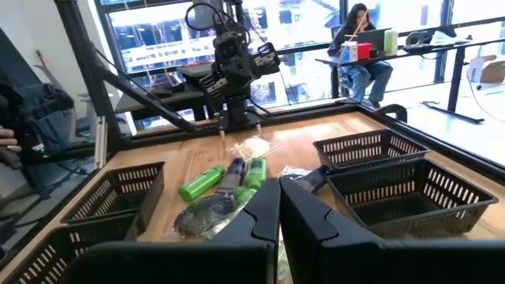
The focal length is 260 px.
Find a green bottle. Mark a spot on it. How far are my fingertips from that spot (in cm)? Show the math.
Where the fingertips would meet: at (282, 185), depth ≈ 10.9 cm
Green bottle: at (192, 189), depth ≈ 44.3 cm
Forward = object depth - fingertip depth = 44.3 - 10.9 = 33.4 cm
Right of the fingertips ≈ -12.4 cm
Down from the fingertips ≈ 6.4 cm
Total distance = sqrt(forward^2 + right^2 + down^2) = sqrt(33.4^2 + (-12.4)^2 + 6.4^2) = 36.2 cm
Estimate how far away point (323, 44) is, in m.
3.528
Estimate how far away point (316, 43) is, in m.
3.522
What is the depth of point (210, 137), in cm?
74.1
